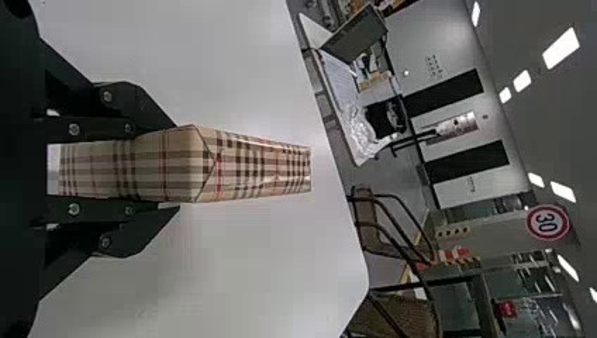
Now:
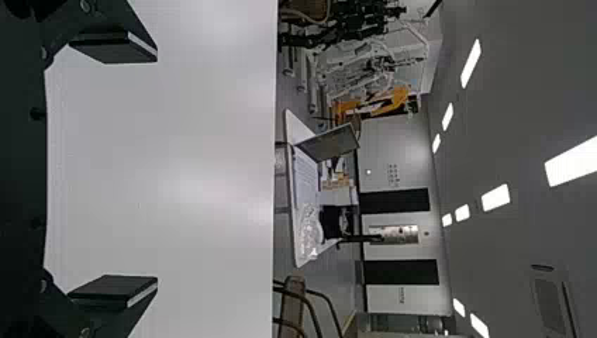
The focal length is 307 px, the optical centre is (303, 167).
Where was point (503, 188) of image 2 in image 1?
[568, 34]
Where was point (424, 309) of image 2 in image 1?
[498, 191]
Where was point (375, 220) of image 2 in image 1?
[425, 119]
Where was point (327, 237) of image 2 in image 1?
[379, 136]
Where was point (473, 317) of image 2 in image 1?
[554, 184]
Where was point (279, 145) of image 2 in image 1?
[305, 54]
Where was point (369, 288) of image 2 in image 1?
[436, 186]
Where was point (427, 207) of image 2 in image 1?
[480, 89]
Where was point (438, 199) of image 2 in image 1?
[491, 76]
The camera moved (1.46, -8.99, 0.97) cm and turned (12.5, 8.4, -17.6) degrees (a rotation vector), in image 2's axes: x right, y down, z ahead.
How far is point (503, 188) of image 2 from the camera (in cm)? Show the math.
In image 1: (568, 34)
Lens distortion: small
Corrected for the turn = (568, 34) rotated by (-12.5, -8.4, 17.6) degrees = (504, 183)
Shift in y = 183 - 188 = -5 px, too small to triangulate
Estimated depth ~ 454.5 cm
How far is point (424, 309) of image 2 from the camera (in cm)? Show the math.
In image 1: (498, 191)
Lens distortion: small
Corrected for the turn = (498, 191) rotated by (-12.5, -8.4, 17.6) degrees = (424, 307)
Shift in y = 307 - 309 = -2 px, too small to triangulate
Estimated depth ~ 899.0 cm
